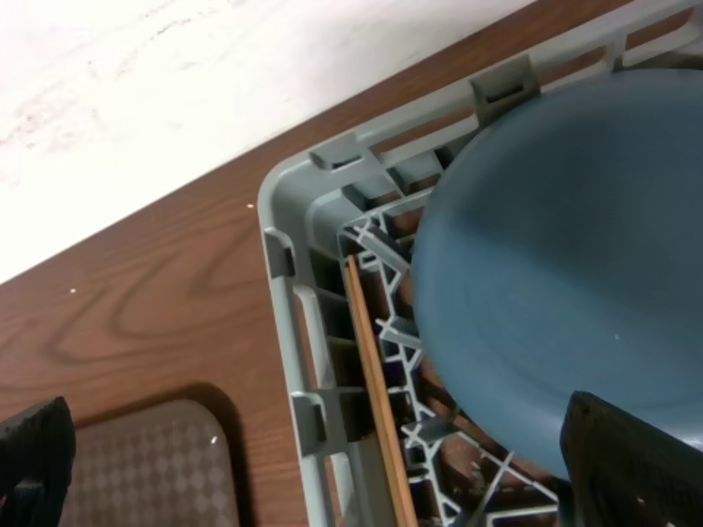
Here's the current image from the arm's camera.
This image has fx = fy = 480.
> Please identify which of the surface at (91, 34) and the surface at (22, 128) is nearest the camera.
surface at (91, 34)
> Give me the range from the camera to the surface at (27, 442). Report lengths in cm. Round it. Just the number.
7
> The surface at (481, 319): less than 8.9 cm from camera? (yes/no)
no
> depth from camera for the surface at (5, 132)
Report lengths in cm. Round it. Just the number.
33
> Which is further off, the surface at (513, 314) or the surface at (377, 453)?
surface at (377, 453)
